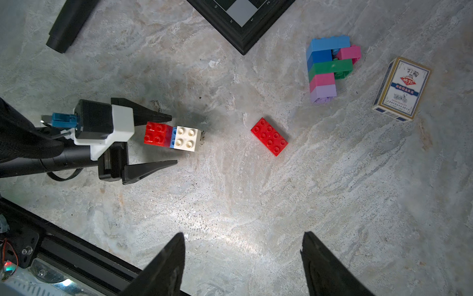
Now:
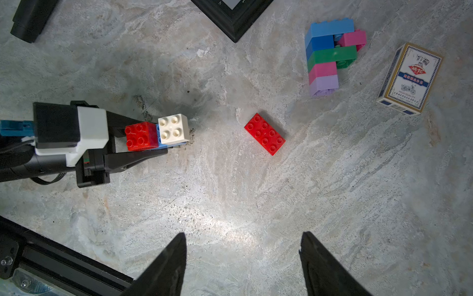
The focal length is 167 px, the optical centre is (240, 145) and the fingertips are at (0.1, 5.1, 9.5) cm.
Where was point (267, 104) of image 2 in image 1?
[271, 110]
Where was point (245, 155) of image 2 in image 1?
[251, 156]
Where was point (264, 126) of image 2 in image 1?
[269, 129]
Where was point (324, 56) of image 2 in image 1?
[323, 68]
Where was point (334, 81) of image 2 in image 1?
[333, 90]
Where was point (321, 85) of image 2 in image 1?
[320, 93]
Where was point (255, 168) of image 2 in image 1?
[259, 168]
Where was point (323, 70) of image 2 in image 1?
[323, 80]
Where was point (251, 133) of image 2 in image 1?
[257, 136]
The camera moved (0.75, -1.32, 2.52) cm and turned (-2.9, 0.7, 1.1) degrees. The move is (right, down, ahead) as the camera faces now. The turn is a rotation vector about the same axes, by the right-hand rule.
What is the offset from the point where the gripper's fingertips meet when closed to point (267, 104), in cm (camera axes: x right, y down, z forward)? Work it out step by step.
In image 1: (271, 110)
Lens distortion: small
Without the rotation = (271, 110) rotated by (2.9, -0.7, -1.1) degrees = (268, 101)
Shift in y = 101 - 104 = -3 px, too small to triangulate
Estimated depth ~ 28.6 cm
Right of the camera ~ 4.6 cm
Down from the camera ~ -6.6 cm
From the fingertips = (right, down, depth) - fingertips = (4.6, -6.6, 28.6) - (0.1, 5.1, 9.5) = (4.5, -11.7, 19.1) cm
Between the fingers? no
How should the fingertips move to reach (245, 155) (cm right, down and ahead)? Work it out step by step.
In image 1: (251, 156)
Lens distortion: small
Without the rotation = (251, 156) rotated by (2.9, -0.7, -1.1) degrees = (249, 147)
Shift in y = 147 - 155 = -8 px, too small to triangulate
Estimated depth ~ 28.5 cm
Right of the camera ~ 0.9 cm
Down from the camera ~ 1.5 cm
From the fingertips = (right, down, depth) - fingertips = (0.9, 1.5, 28.5) - (0.1, 5.1, 9.5) = (0.8, -3.6, 19.0) cm
Between the fingers? no
